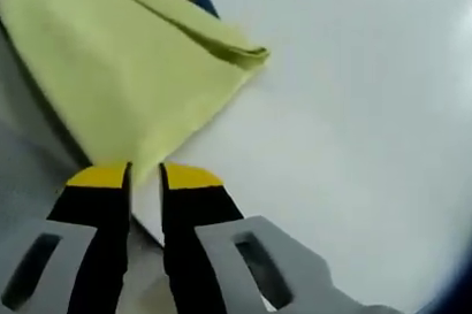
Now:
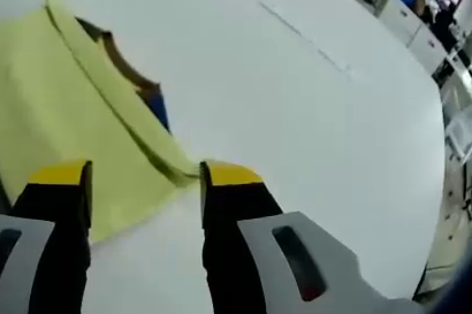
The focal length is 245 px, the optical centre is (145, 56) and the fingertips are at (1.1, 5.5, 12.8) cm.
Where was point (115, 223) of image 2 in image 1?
[191, 123]
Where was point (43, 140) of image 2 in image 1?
[96, 60]
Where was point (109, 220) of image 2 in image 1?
[185, 120]
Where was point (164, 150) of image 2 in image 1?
[222, 36]
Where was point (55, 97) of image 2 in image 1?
[100, 20]
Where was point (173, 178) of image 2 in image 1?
[239, 63]
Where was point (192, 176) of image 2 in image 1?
[258, 51]
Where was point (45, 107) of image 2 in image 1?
[92, 31]
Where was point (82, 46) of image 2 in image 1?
out of view
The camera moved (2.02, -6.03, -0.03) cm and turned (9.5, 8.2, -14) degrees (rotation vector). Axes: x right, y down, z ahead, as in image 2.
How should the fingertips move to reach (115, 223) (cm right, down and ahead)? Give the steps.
In image 1: (191, 123)
Lens distortion: too large to triangulate
Depth ≈ 17.9 cm
Right of the camera ≈ -2.6 cm
Down from the camera ≈ 14.8 cm
From the fingertips = (right, down, depth) - fingertips = (-2.6, 14.8, 17.9) - (1.1, 5.5, 12.8) = (-3.7, 9.3, 5.1) cm
Between the fingers? no
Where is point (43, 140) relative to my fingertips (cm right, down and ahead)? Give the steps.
In image 1: (96, 60)
Lens distortion: too large to triangulate
Depth ≈ 22.4 cm
Right of the camera ≈ -10.4 cm
Down from the camera ≈ 8.6 cm
From the fingertips = (right, down, depth) - fingertips = (-10.4, 8.6, 22.4) - (1.1, 5.5, 12.8) = (-11.5, 3.1, 9.6) cm
Between the fingers? no
